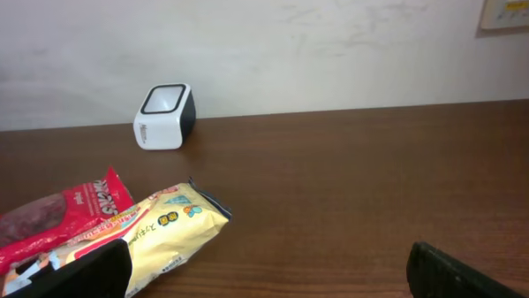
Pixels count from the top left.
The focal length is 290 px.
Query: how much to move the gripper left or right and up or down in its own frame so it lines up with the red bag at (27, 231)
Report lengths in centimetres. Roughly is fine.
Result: left: 29 centimetres, then down: 16 centimetres
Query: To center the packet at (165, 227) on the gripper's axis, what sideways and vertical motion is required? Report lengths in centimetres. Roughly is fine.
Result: left: 11 centimetres, then down: 12 centimetres
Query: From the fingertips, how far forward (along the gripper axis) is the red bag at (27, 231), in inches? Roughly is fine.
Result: around 8 inches
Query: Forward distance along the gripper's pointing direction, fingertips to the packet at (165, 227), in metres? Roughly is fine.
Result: around 0.16 metres
